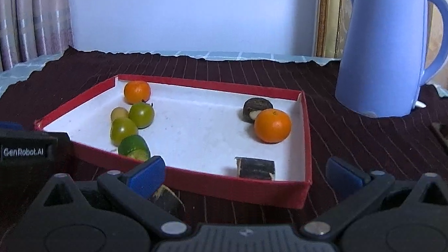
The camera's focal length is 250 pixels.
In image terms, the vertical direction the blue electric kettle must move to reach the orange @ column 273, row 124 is down.
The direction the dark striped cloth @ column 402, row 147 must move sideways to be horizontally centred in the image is left.
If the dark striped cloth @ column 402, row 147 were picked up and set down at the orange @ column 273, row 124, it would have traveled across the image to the left.
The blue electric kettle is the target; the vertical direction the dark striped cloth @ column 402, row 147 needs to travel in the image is up.
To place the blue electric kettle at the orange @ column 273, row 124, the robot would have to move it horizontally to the left in the image.
